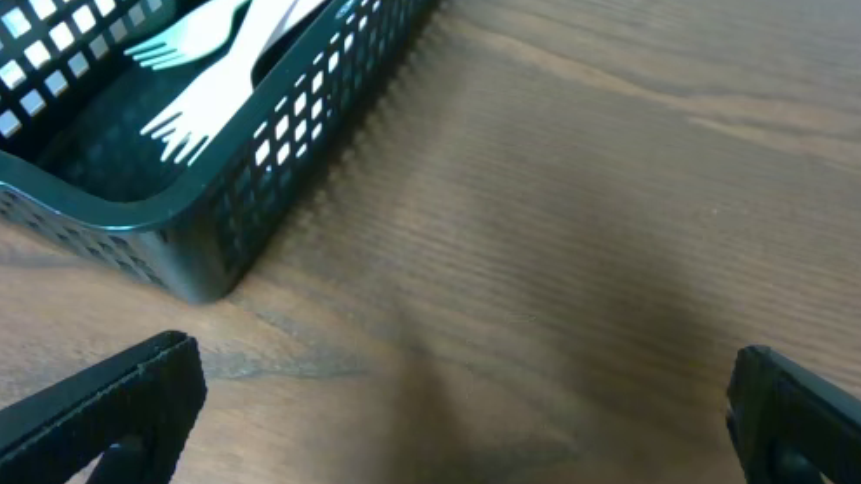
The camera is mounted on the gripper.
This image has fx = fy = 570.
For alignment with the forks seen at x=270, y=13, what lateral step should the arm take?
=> left 10cm
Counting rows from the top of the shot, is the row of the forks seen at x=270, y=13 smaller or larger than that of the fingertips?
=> smaller
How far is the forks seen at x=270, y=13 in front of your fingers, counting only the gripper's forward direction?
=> approximately 22cm
